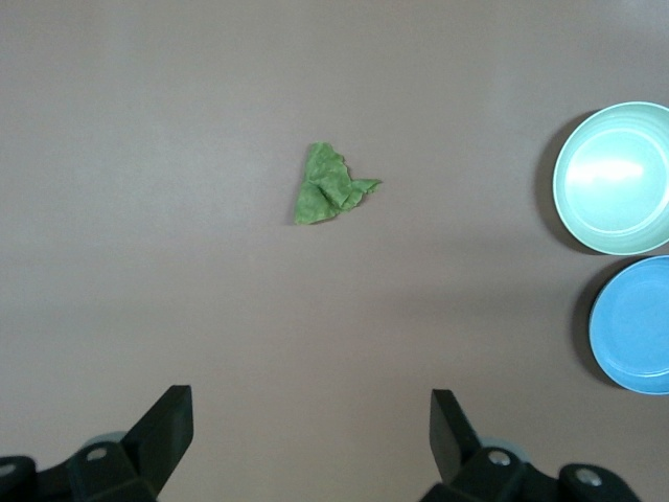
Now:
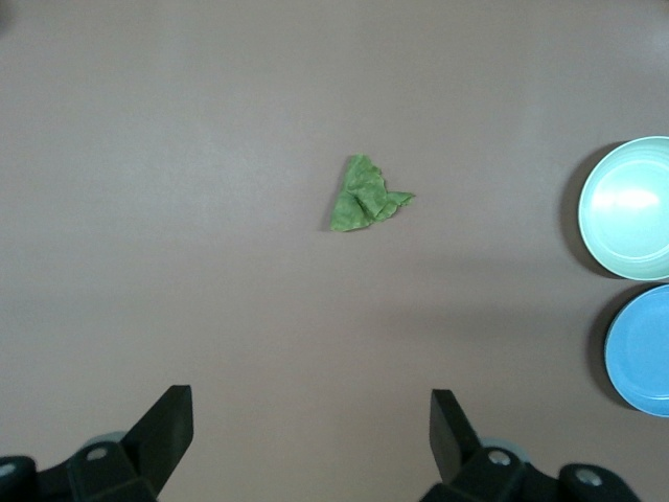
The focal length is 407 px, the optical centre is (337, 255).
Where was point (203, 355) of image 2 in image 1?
[175, 360]
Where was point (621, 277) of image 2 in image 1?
[602, 253]
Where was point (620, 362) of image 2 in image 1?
[606, 341]
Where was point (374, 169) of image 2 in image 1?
[337, 157]
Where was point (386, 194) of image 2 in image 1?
[350, 182]
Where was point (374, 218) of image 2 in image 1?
[340, 207]
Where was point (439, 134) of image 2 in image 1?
[402, 115]
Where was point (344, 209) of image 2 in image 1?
[307, 201]
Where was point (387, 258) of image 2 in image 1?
[357, 249]
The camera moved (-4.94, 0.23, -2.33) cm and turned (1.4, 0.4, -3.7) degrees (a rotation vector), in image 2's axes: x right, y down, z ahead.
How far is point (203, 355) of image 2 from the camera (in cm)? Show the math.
Same point in image 1: (175, 360)
Lens distortion: small
Without the rotation = (175, 360) rotated by (-1.4, -0.4, 3.7) degrees = (164, 360)
Shift in x = 164 - 203 = -39 px
Pixels from centre = 164 - 337 = -173 px
Depth = (focal length * move right - pixels from centre * move ahead) / shift = (407 * (-4.94) - (-173) * (-2.33)) / (-39) = (-2010.58 - 403.09) / (-39) = -2413.67 / (-39) = 61.9 cm
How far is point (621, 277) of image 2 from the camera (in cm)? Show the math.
Same point in image 1: (602, 253)
Lens distortion: small
Without the rotation = (602, 253) rotated by (-1.4, -0.4, 3.7) degrees = (597, 280)
Shift in x = 597 - 621 = -24 px
Pixels from centre = 597 - 337 = 260 px
Depth = (focal length * move right - pixels from centre * move ahead) / shift = (407 * (-4.94) - 260 * (-2.33)) / (-24) = (-2010.58 - (-605.8)) / (-24) = -1404.78 / (-24) = 58.5 cm
